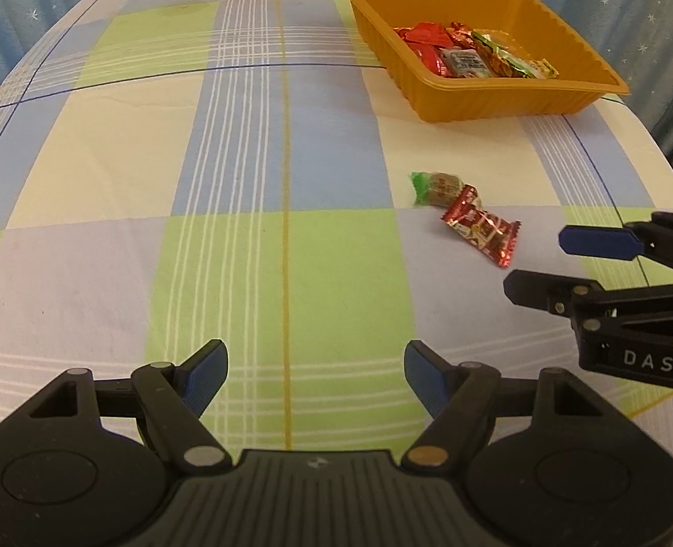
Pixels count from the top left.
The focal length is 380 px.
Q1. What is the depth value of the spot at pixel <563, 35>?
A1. 32.7 centimeters

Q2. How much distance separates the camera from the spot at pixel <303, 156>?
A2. 26.7 centimeters

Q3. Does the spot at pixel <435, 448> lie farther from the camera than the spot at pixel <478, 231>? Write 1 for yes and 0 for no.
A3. 0

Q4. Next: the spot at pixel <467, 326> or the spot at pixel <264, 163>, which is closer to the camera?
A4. The spot at pixel <467, 326>

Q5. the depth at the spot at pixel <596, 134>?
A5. 33.0 centimeters

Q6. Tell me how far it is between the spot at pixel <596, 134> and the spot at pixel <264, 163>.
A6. 35.3 centimeters

